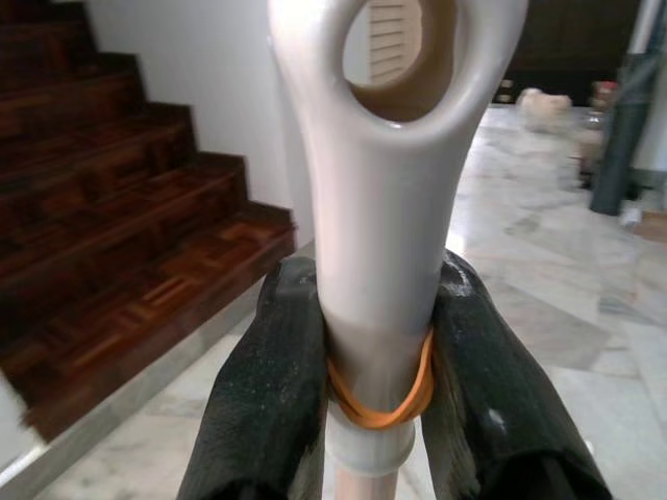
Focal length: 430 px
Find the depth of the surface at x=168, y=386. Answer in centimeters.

The surface at x=168, y=386 sits about 111.1 centimeters away.

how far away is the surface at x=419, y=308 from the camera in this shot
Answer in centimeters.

6.8 centimeters, roughly.

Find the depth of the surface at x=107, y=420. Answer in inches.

38.8 inches.

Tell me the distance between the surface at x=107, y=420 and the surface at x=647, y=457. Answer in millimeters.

Roughly 1186 millimeters.

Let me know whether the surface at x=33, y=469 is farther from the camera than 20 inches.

yes

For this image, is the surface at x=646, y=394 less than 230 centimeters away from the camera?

yes

